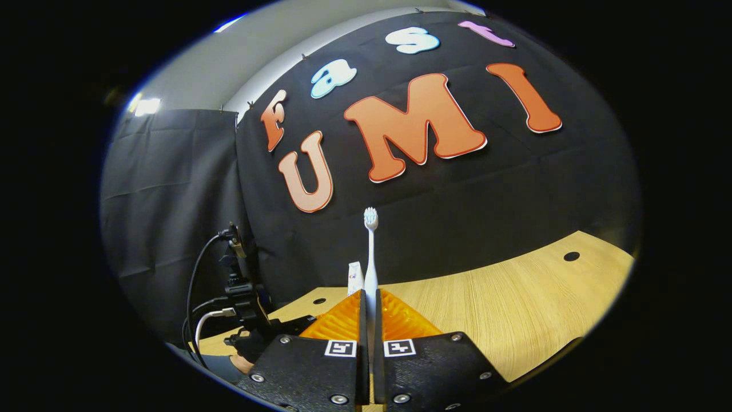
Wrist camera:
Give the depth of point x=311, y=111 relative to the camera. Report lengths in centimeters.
61.7
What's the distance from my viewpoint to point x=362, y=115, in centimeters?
50.9
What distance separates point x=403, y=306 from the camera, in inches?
4.3
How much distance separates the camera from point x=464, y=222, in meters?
0.443
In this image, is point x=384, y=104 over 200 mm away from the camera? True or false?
True
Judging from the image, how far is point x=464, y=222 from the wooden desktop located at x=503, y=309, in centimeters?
28.0
